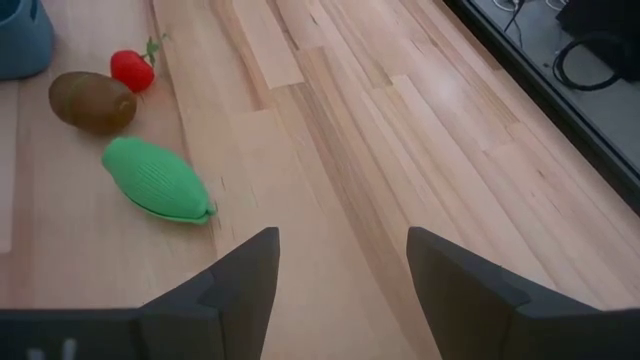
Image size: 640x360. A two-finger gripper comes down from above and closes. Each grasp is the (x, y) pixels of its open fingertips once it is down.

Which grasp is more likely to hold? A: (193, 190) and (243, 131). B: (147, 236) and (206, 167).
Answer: B

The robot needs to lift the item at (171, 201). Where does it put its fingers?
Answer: [[132, 223], [195, 162]]

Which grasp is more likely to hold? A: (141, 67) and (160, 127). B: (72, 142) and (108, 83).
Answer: B

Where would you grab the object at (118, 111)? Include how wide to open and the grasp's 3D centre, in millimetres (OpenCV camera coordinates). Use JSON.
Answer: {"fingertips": [[47, 116], [149, 113]], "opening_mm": 85, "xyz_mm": [-194, -60, 289]}

